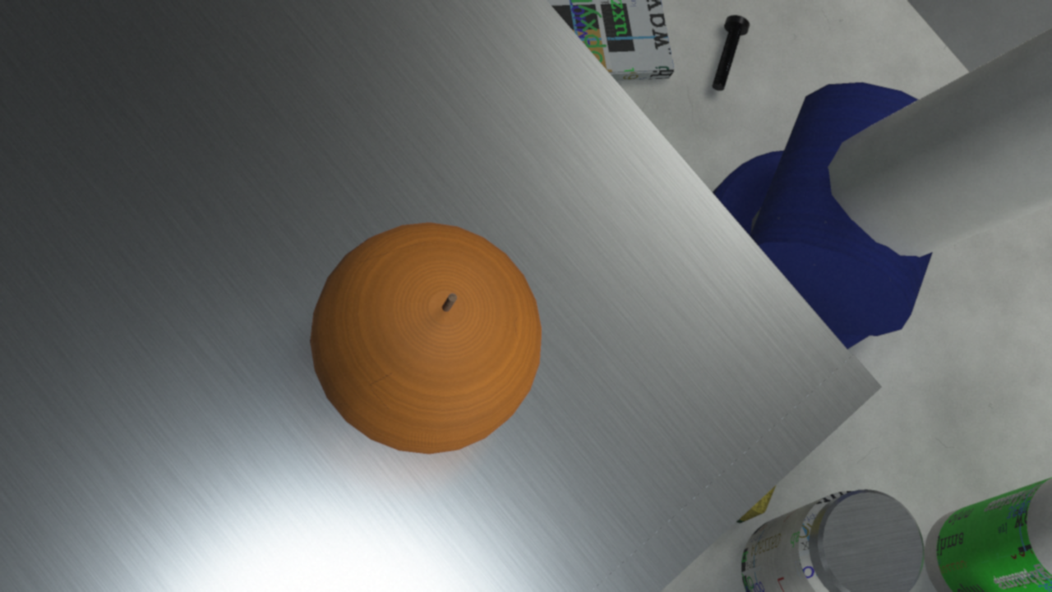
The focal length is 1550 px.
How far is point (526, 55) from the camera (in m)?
0.552
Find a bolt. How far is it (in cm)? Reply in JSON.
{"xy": [729, 50], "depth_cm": 94.3}
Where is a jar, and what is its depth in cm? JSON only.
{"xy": [837, 547], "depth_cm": 76.2}
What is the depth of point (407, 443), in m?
0.462
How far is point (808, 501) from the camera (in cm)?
88.0
